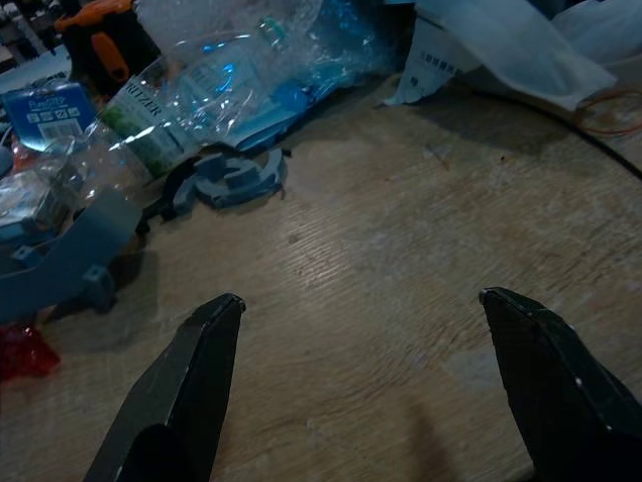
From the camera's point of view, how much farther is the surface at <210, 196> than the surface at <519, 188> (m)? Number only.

0.051

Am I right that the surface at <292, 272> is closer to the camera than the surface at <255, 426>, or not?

No.

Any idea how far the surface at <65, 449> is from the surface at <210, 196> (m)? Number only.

0.157

